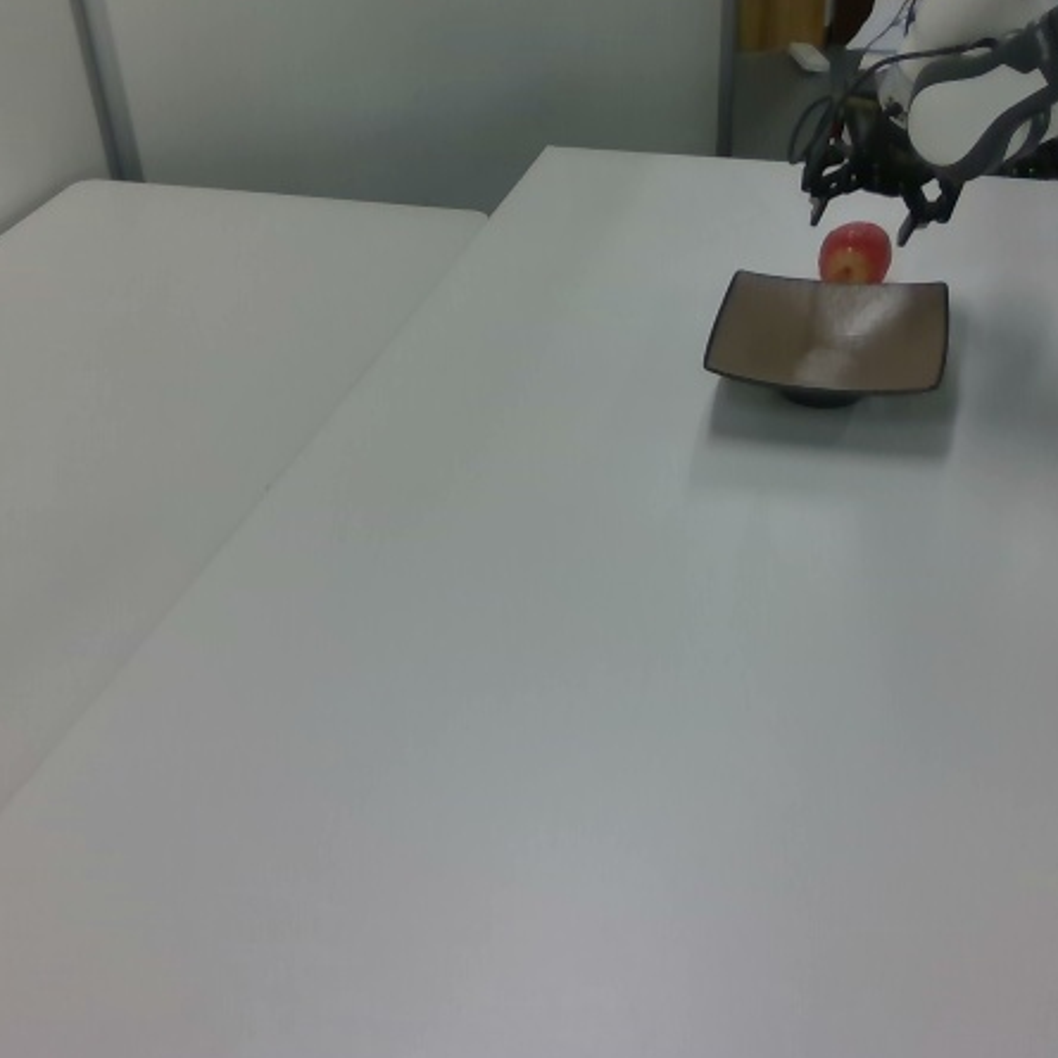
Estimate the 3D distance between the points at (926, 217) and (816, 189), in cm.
11.4
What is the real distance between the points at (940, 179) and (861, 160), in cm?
8.2
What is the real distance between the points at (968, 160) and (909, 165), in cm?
19.2
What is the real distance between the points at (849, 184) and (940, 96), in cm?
25.6
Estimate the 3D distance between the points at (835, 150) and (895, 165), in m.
0.06
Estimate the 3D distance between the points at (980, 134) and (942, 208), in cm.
28.3
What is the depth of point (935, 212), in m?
1.46
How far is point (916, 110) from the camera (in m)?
1.20
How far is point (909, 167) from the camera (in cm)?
137.5
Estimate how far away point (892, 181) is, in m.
1.43
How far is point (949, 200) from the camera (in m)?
1.43
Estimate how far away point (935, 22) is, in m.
1.25
